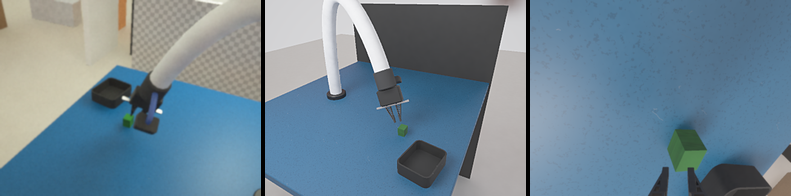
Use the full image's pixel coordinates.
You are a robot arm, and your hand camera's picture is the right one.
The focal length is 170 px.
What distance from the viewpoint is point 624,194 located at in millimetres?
214

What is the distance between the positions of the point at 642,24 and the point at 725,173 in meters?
0.213

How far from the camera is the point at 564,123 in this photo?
14.3 cm

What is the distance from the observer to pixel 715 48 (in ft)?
0.456

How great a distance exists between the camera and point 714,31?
0.131 meters

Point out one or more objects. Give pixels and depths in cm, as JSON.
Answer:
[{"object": "block", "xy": [685, 149], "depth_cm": 15.4}]

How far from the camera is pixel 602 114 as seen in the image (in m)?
0.147

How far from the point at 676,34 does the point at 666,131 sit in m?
0.097

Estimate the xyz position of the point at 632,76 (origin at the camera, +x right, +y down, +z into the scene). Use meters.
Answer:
(-0.022, -0.017, 0.135)

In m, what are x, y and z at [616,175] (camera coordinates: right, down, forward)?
(-0.047, 0.084, 0.192)

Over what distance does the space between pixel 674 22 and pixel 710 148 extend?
159 mm

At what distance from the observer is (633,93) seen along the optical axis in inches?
5.64

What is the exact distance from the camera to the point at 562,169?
0.167 metres

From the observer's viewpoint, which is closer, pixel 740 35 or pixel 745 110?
pixel 740 35

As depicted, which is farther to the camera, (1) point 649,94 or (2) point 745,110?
(2) point 745,110

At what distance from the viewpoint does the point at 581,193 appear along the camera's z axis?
0.631ft

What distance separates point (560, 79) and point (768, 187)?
295 millimetres
